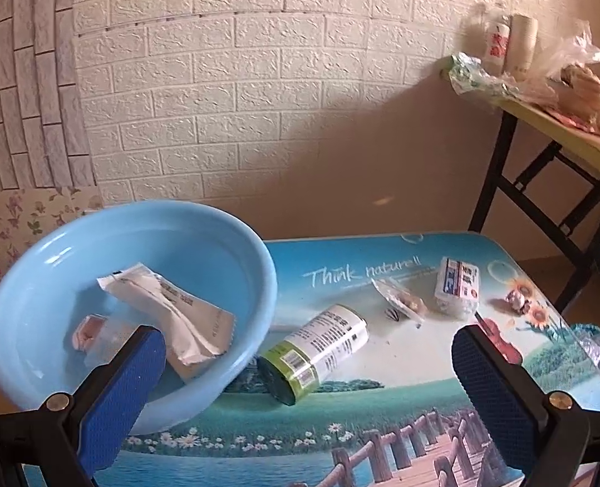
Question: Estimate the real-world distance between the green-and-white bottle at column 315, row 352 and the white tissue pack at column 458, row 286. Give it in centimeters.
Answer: ~19.2 cm

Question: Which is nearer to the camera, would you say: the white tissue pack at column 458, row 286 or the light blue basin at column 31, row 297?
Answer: The light blue basin, by the look of it.

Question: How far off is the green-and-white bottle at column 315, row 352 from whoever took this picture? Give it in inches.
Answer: About 10.1 in from the camera.

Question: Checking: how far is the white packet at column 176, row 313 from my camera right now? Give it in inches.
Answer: It's 8.7 in away.

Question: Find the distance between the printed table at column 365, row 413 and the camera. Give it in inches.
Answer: 10.1 in from the camera.

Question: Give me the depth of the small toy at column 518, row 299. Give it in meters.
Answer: I'd estimate 0.342 m.

